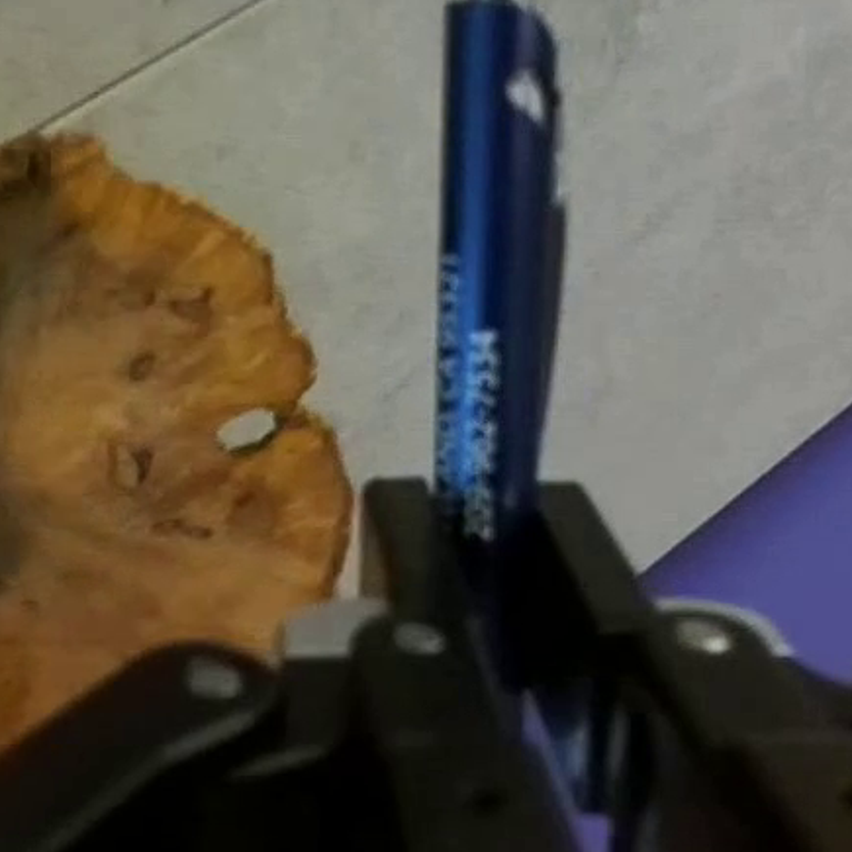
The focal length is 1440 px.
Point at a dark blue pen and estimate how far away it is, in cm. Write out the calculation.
Pixel: (498, 281)
Edges: (440, 225), (560, 229)
Size in the image = √((560 - 440)² + (229 - 225)²) = 120 px
Physical size ≈ 1.2 cm
Depth = focal length × physical size / size in the image = 1440 × 1.2 / 120 = 14.4 cm
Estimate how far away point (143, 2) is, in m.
0.273
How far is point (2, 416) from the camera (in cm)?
26.4
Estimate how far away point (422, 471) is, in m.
0.368
